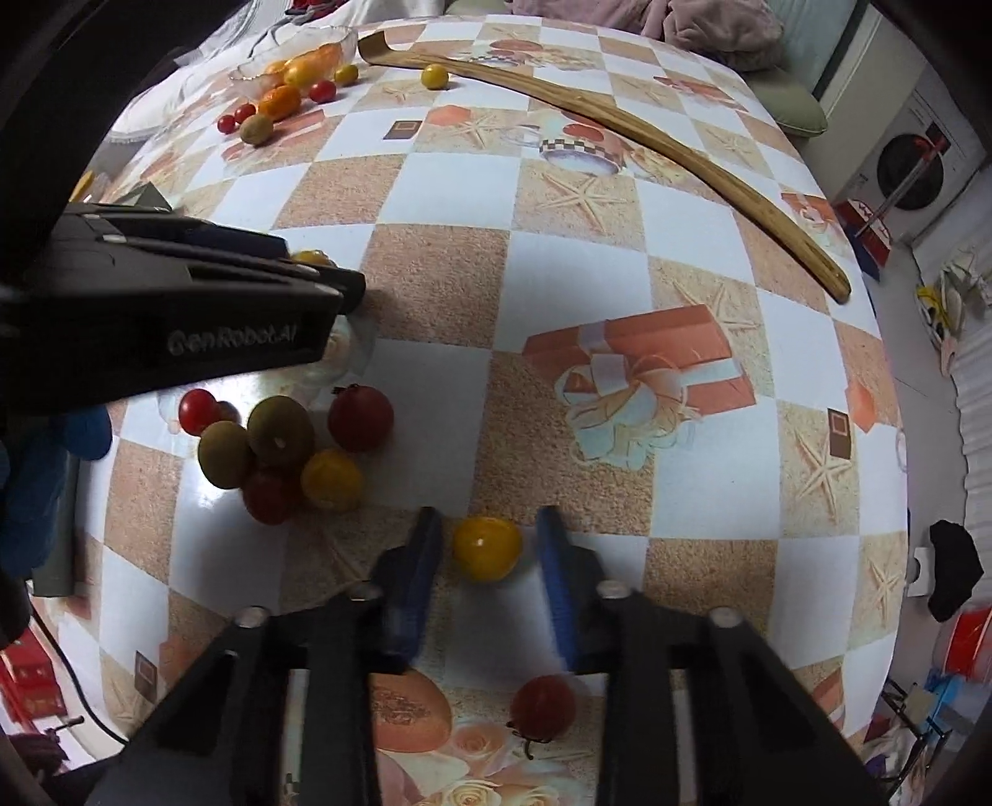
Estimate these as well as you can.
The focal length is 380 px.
Give your best guess for how wide the glossy yellow tomato located at x=487, y=547 is. Give it in cm. about 2.1 centimeters
How far does the red tomato located at x=198, y=407 lie from the point of view of this shot? Give it in cm. about 12.4 centimeters
